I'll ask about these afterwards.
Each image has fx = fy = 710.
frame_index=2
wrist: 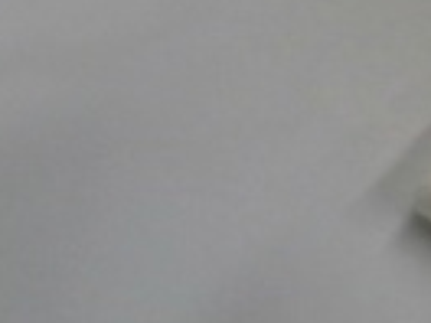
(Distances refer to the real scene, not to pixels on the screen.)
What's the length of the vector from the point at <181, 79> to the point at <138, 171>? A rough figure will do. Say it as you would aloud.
Forty millimetres

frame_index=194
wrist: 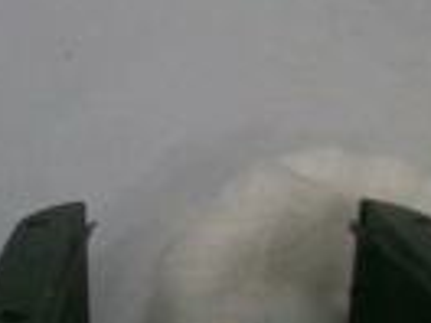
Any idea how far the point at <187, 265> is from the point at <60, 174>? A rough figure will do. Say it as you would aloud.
Thirty-three millimetres

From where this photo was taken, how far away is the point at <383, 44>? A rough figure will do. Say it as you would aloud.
One hundred fifty-two millimetres

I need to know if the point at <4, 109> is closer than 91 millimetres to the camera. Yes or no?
No

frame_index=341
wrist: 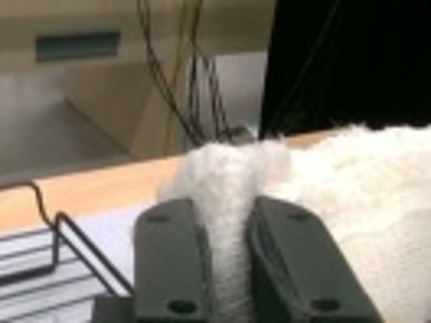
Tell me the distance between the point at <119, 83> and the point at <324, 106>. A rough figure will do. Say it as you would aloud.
Six hundred forty-one millimetres

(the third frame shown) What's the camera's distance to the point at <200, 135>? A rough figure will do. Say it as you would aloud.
One thousand nine hundred forty-one millimetres

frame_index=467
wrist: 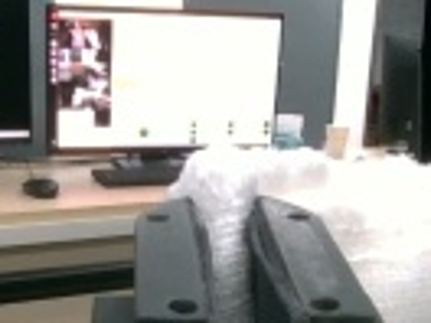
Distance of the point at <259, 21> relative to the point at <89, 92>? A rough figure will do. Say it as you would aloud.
Four hundred eighty-three millimetres

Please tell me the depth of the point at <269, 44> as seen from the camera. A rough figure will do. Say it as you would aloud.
One thousand eight hundred ninety-eight millimetres

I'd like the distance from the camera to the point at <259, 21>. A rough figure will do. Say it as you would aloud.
One thousand eight hundred seventy-four millimetres

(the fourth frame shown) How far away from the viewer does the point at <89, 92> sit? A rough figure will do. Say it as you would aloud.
One thousand seven hundred eighteen millimetres

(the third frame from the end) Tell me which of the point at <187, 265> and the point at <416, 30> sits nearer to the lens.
The point at <187, 265>

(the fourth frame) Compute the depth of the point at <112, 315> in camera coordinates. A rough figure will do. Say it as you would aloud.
Ninety-two millimetres

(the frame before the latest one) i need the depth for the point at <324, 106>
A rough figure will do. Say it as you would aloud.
One thousand six hundred forty-six millimetres

